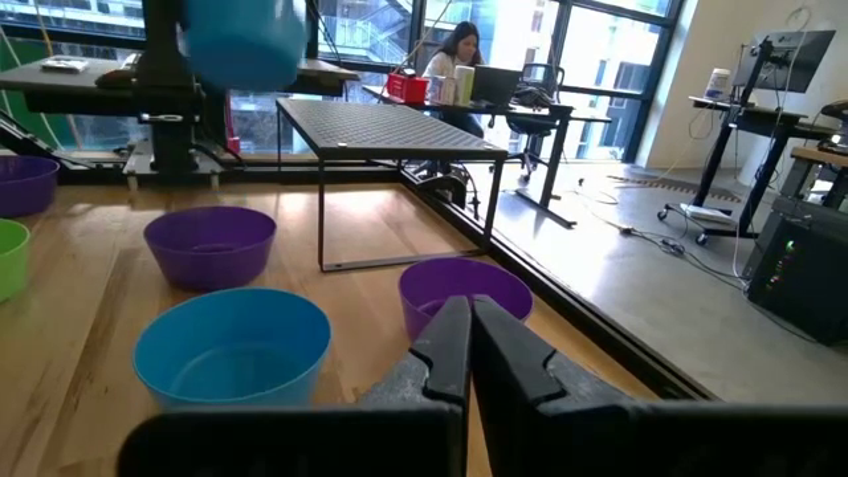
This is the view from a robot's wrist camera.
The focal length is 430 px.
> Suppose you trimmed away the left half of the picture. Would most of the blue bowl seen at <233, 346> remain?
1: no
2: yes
1
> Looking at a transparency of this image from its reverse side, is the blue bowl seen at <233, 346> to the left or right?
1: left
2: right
2
